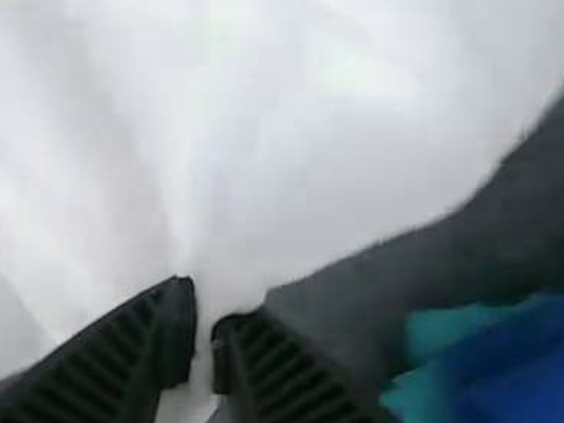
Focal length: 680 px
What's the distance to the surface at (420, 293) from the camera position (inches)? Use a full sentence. The distance from the camera to the surface at (420, 293) is 10.3 inches.
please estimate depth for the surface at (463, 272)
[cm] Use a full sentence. The surface at (463, 272) sits 26.4 centimetres from the camera.
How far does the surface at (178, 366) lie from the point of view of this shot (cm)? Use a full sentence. The estimated depth of the surface at (178, 366) from the camera is 12.2 centimetres.
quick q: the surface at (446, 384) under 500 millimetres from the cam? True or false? true
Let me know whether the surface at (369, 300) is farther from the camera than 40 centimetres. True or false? false
